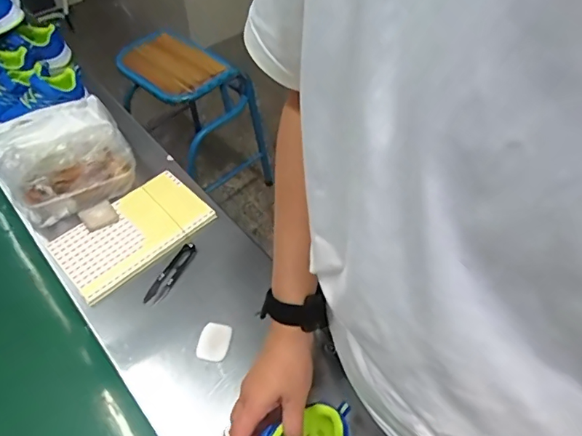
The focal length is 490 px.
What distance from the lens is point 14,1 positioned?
0.871 metres

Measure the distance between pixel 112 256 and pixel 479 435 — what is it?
0.510 meters

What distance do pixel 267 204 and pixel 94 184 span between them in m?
1.012

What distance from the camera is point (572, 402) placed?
25.4 centimetres

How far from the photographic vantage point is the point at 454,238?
0.235 meters

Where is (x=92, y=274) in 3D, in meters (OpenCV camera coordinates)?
(-0.265, 0.075, 0.637)

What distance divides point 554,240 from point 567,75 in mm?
65

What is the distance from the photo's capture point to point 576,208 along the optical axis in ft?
0.602

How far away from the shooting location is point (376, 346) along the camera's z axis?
1.046ft

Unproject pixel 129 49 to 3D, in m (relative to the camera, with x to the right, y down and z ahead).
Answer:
(-0.449, -0.469, 1.330)

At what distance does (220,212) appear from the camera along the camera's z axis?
2.383 feet

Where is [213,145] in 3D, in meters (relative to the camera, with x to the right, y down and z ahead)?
(-0.277, -0.258, 1.727)

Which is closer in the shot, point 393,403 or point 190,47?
point 393,403

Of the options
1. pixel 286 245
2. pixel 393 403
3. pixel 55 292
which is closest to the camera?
pixel 393 403

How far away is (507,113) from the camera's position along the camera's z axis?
18.9cm

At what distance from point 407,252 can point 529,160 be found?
0.282 feet

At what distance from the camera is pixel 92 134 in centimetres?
75.3

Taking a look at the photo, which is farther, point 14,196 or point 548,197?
point 14,196

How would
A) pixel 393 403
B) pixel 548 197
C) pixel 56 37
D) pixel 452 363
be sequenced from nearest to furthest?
pixel 548 197 < pixel 452 363 < pixel 393 403 < pixel 56 37

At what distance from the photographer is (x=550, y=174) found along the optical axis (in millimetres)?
186

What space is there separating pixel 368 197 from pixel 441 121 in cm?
6.8

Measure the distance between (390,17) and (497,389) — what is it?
0.203 m

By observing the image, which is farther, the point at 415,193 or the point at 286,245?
the point at 286,245
